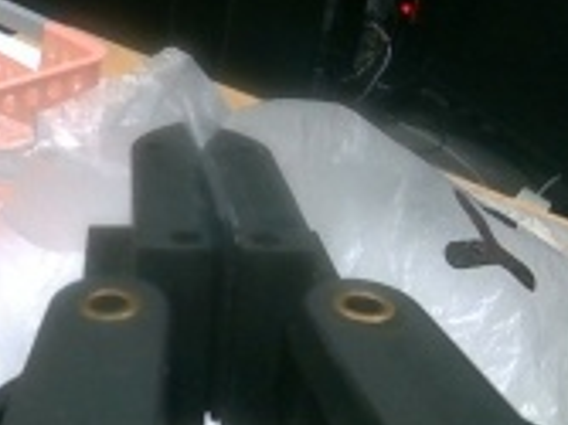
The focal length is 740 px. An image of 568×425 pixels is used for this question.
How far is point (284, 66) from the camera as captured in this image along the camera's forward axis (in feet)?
5.611

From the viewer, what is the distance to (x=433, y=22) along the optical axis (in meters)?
2.056

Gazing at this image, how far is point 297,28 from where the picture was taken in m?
1.687

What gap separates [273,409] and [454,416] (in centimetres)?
2.9

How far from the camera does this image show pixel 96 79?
411mm

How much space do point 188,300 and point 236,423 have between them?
1.6 centimetres

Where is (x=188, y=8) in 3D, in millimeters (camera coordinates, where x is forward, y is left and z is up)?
(1562, 205, 439)

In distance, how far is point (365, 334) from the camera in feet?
0.233

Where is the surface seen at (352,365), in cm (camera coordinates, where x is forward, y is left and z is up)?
(6.7, -0.5, -1.3)

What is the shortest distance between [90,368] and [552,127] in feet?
6.183

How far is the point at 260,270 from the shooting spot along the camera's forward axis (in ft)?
0.263

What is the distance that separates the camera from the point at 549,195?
6.114 feet

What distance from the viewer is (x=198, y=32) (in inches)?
61.78

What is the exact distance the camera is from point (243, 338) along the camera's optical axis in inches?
3.25

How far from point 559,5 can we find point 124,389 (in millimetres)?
1862

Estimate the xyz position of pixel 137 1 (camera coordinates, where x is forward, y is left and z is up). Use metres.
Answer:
(1.491, 0.303, 0.439)
